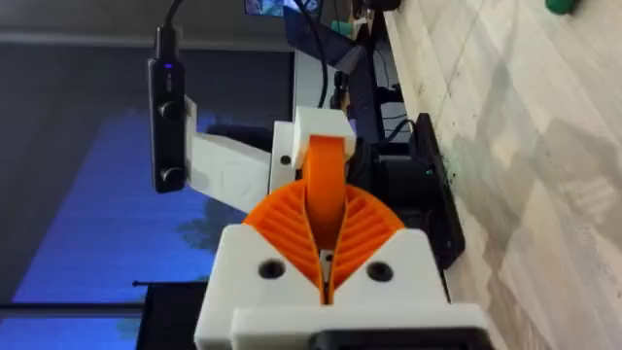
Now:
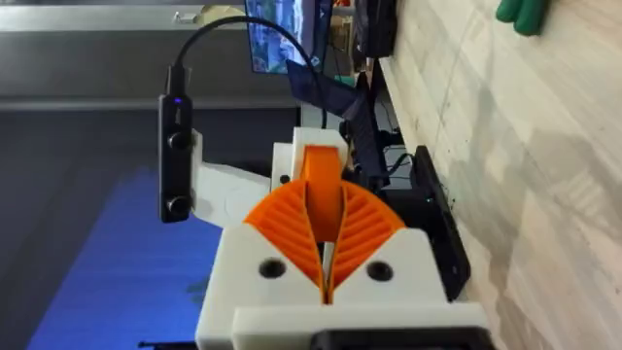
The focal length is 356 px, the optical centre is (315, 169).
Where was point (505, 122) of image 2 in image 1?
[520, 105]
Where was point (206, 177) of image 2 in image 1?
[201, 149]
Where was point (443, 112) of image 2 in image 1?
[451, 81]
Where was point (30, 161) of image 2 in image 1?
[11, 99]
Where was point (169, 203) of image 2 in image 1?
[164, 174]
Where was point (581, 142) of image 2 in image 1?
[603, 141]
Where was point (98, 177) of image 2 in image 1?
[85, 118]
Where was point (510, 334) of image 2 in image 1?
[500, 313]
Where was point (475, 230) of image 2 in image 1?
[474, 208]
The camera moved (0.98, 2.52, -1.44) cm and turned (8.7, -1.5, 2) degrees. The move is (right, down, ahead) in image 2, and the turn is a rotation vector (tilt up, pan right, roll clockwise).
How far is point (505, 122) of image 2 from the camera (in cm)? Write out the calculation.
Match in image 1: (520, 105)
Lens distortion: small
Without the rotation = (520, 105) rotated by (-8.7, 1.5, -2) degrees = (528, 152)
Shift in y = 152 − 122 = 30 px
Pixels from centre = 152 − 169 = -17 px
Depth = (focal length × move down − pixels from centre × move ahead) ÷ shift = (356 × 2.52 − (-17) × (-1.44)) ÷ 30 = (897.12 − 24.48) ÷ 30 = 872.64 ÷ 30 = 29.1 cm
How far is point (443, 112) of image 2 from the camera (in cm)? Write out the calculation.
Match in image 1: (451, 81)
Lens distortion: small
Without the rotation = (451, 81) rotated by (-8.7, 1.5, -2) degrees = (456, 131)
Shift in y = 131 − 112 = 19 px
Pixels from centre = 131 − 169 = -38 px
Depth = (focal length × move down − pixels from centre × move ahead) ÷ shift = (356 × 2.52 − (-38) × (-1.44)) ÷ 19 = (897.12 − 54.72) ÷ 19 = 842.4 ÷ 19 = 44.3 cm
